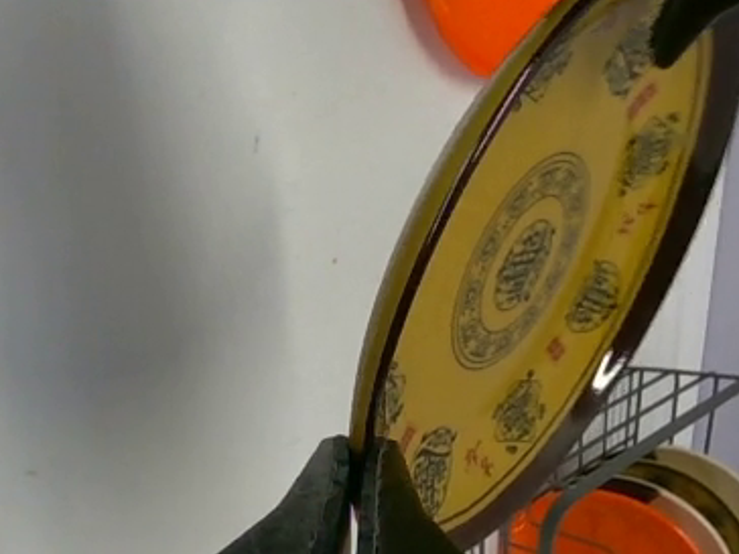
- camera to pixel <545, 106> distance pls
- 0.161 m
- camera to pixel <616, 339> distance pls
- 0.225 m
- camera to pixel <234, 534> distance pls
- 0.418 m
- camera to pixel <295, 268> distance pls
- 0.410 m
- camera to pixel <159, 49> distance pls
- 0.342 m
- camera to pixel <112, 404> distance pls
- 0.359 m
